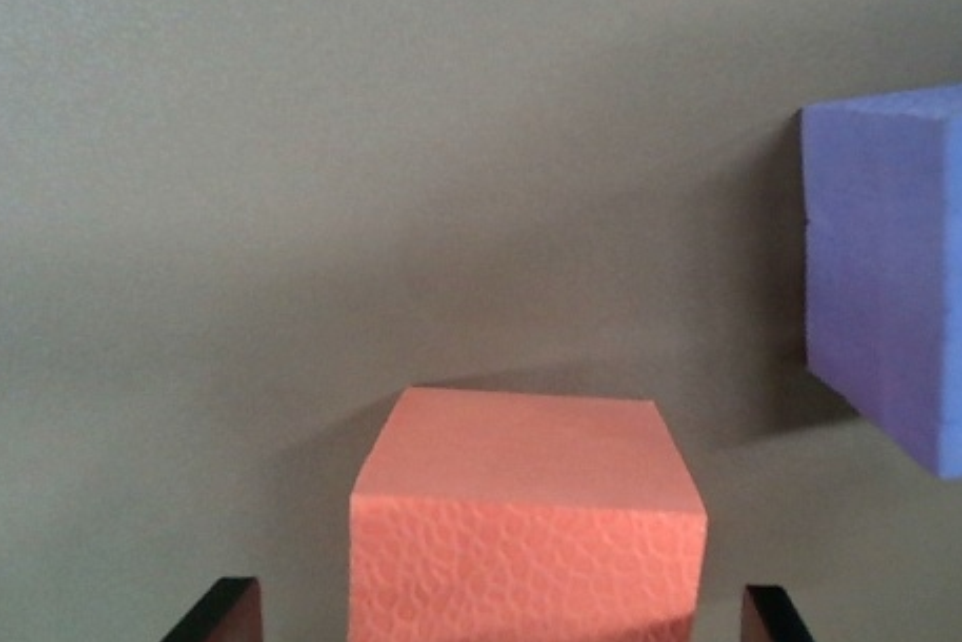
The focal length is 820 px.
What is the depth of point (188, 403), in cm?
18.5
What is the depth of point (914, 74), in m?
0.17
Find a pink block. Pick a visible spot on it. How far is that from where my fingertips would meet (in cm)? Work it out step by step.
Where the fingertips would meet: pixel (502, 624), depth ≈ 16.4 cm
Pink block: pixel (531, 527), depth ≈ 12.6 cm
Forward = object depth − fingertip depth = 12.6 − 16.4 = -3.8 cm
Right of the fingertips ≈ 0.7 cm
Down from the fingertips ≈ -3.0 cm
Distance = √(forward² + right² + down²) = √((-3.8)² + 0.7² + (-3.0)²) = 4.9 cm
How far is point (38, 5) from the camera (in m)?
0.15
